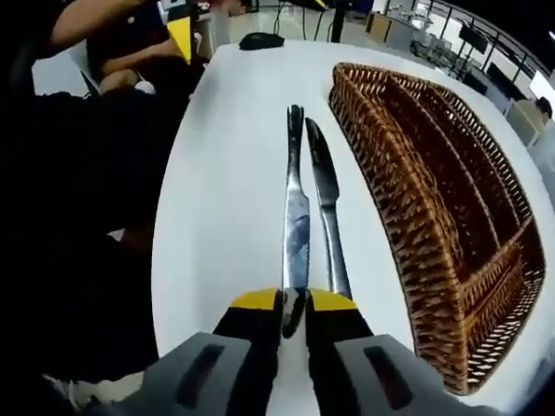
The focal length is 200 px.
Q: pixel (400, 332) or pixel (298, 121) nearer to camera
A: pixel (400, 332)
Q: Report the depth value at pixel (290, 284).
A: 126 millimetres
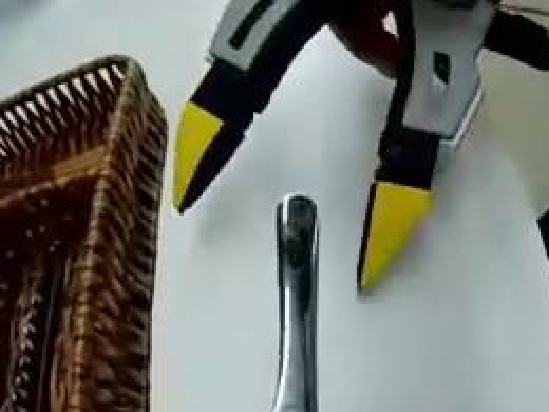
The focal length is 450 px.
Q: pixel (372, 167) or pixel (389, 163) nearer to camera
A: pixel (389, 163)
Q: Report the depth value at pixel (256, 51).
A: 183 millimetres
